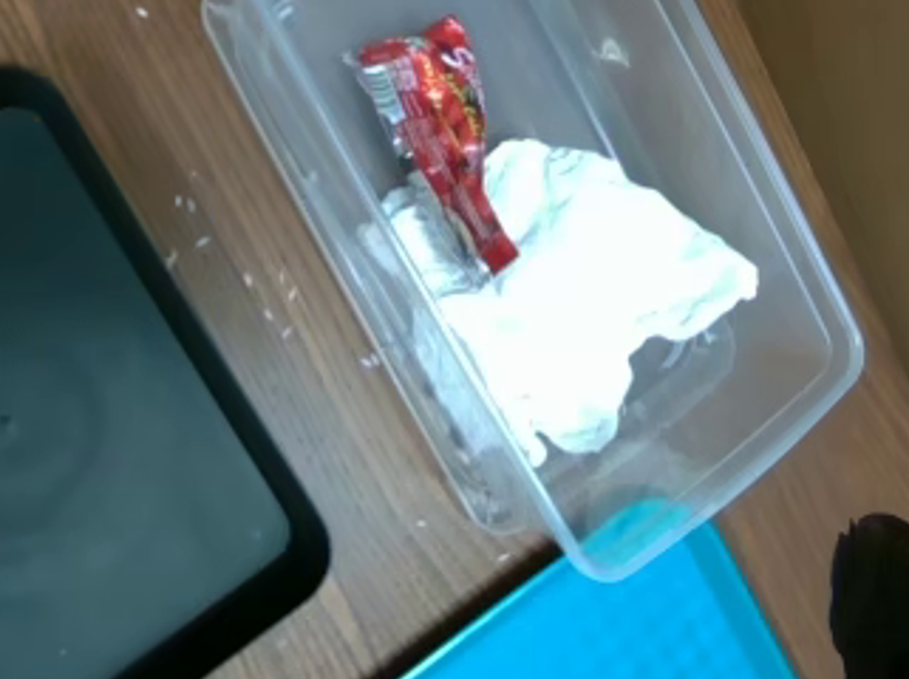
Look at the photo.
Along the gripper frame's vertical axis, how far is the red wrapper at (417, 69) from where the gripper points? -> Down 6.4 centimeters
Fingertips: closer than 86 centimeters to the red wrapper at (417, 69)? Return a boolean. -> True
